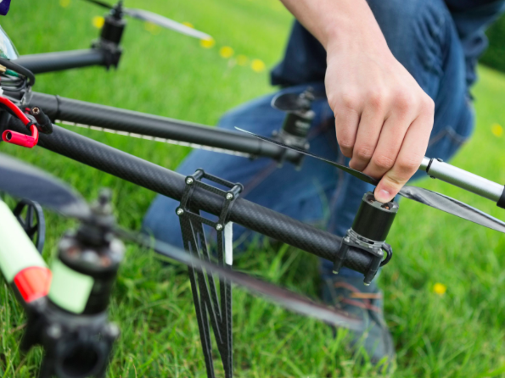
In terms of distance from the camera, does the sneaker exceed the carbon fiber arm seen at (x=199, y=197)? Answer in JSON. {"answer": true}
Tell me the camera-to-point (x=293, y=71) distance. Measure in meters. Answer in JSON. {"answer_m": 0.914}
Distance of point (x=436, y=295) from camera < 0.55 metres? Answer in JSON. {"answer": false}
